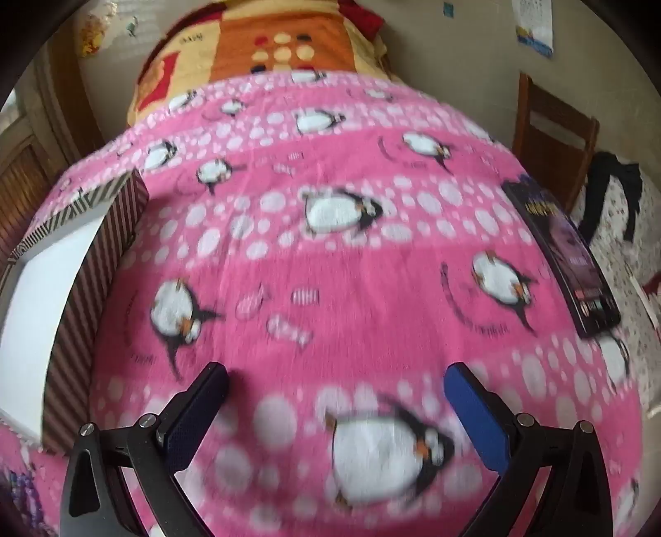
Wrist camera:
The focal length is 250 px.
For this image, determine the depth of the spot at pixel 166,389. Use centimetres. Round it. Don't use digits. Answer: ten centimetres
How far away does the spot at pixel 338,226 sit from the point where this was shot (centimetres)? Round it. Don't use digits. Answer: fifteen centimetres
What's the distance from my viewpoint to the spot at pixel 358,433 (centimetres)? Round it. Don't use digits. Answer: nine centimetres
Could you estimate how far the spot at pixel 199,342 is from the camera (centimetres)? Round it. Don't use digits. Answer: twelve centimetres
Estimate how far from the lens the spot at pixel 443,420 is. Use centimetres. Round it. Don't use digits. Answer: nine centimetres
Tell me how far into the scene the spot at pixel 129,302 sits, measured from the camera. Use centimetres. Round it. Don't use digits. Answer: thirteen centimetres
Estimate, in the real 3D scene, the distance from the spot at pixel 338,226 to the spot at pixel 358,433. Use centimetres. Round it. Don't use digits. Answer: twelve centimetres
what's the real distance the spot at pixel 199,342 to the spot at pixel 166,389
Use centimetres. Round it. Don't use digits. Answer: three centimetres
